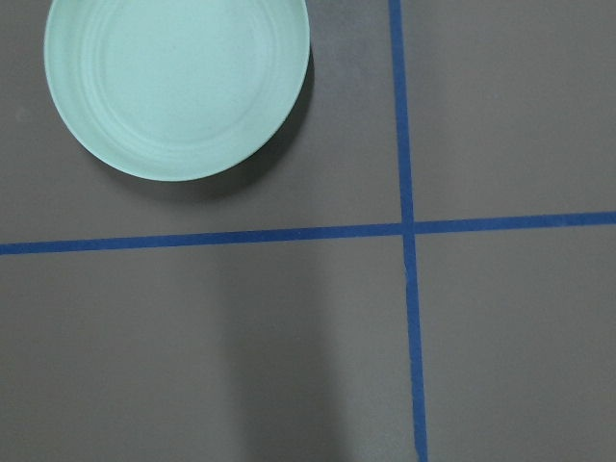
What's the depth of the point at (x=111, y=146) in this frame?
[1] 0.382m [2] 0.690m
1
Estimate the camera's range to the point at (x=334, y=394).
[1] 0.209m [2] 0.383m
2
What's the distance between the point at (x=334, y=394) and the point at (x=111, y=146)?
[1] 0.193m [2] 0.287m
2
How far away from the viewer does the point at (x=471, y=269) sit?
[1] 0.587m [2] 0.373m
2
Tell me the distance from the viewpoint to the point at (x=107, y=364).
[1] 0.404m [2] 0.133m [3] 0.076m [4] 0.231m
1
